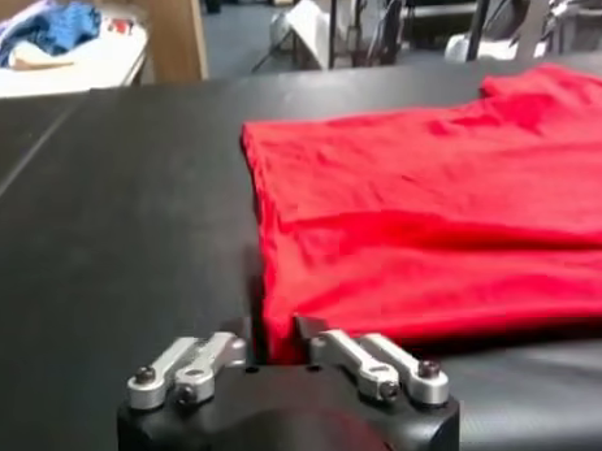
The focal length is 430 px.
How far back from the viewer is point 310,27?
10.285ft

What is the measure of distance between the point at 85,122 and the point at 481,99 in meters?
0.50

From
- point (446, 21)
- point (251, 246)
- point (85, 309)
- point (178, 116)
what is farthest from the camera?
point (446, 21)

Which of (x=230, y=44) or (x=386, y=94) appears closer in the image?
(x=386, y=94)

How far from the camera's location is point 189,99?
0.57m

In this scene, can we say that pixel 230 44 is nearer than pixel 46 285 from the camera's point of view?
No

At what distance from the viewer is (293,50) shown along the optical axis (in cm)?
345.5

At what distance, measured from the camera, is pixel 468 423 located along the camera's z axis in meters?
0.20

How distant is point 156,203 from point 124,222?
1.41 inches

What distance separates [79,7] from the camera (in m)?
0.81

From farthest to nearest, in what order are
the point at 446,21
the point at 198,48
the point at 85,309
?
1. the point at 446,21
2. the point at 198,48
3. the point at 85,309

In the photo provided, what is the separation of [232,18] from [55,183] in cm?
513.7

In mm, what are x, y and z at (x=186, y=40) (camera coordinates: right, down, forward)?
(-280, -450, 1014)

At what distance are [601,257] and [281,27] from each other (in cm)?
378.1

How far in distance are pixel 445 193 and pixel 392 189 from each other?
0.04 metres

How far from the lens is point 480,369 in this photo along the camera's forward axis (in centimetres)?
23.0

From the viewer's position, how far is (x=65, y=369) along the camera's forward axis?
224mm

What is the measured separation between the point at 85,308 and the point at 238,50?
12.973ft

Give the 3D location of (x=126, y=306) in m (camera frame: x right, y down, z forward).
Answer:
(-0.112, 0.052, 0.264)

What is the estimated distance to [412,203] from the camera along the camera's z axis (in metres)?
0.34

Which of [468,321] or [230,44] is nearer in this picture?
[468,321]

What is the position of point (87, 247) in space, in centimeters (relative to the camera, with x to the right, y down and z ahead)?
(-16.3, 1.7, 31.1)

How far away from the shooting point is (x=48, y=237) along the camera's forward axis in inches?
12.65
